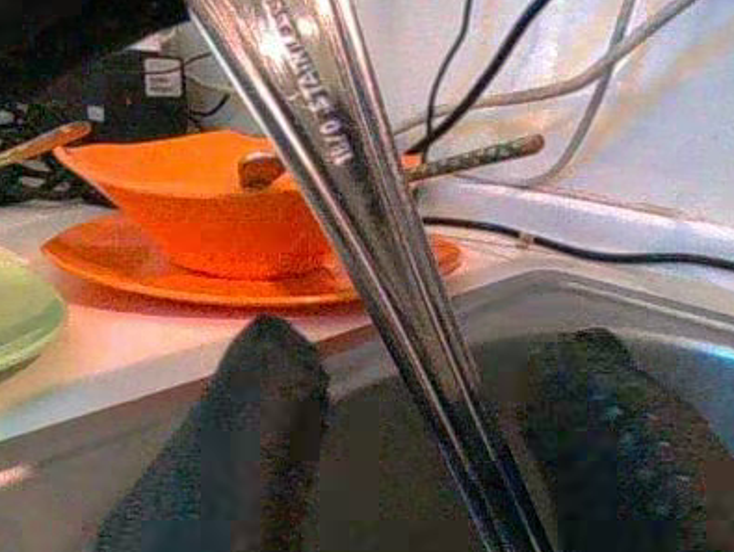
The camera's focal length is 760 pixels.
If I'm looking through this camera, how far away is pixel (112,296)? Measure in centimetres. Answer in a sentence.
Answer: The depth of pixel (112,296) is 36.7 cm.
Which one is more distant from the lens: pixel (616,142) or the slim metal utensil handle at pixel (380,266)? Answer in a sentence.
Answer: Seen from the camera, of pixel (616,142) and the slim metal utensil handle at pixel (380,266) the further one is pixel (616,142).
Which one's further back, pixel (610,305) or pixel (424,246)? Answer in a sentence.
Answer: Comparing pixel (610,305) with pixel (424,246), the object at greater depth is pixel (610,305).
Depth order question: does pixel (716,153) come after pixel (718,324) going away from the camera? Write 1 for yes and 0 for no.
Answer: 1
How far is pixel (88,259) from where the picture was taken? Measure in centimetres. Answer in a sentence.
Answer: Pixel (88,259) has a depth from the camera of 39.1 cm.
